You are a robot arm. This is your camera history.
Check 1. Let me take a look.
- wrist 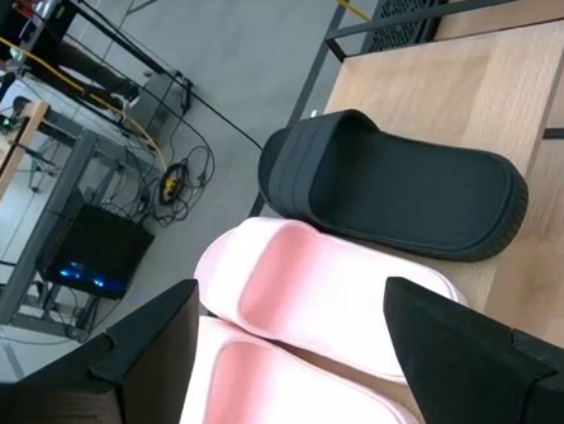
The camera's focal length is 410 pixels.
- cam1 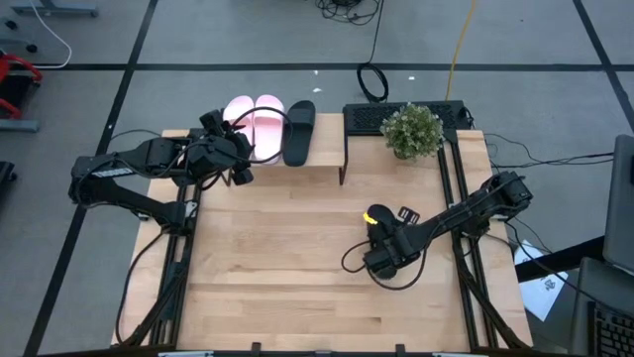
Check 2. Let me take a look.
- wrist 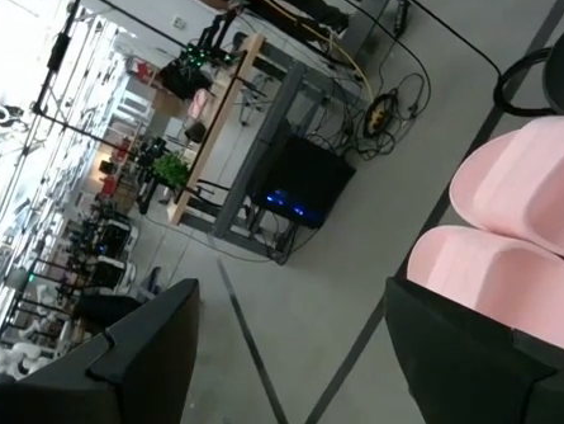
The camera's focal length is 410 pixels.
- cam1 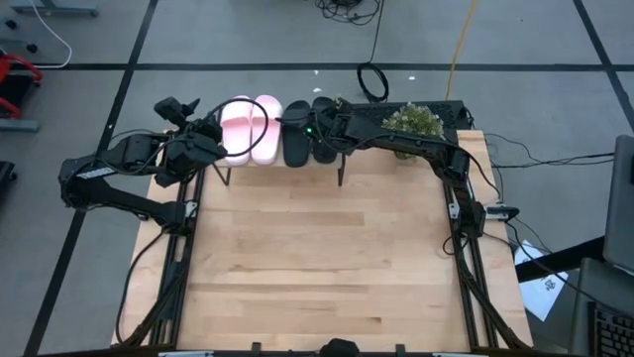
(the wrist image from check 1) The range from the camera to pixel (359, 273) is 0.29m.
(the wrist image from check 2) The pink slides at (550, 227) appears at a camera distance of 0.28m.
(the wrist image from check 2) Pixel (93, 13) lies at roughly 2.74m from the camera.
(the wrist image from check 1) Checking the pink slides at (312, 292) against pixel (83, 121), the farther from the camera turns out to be pixel (83, 121).
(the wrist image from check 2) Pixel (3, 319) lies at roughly 4.02m from the camera.
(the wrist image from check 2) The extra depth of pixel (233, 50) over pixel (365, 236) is 0.47m.
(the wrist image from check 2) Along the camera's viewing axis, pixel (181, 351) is 0.09m out.
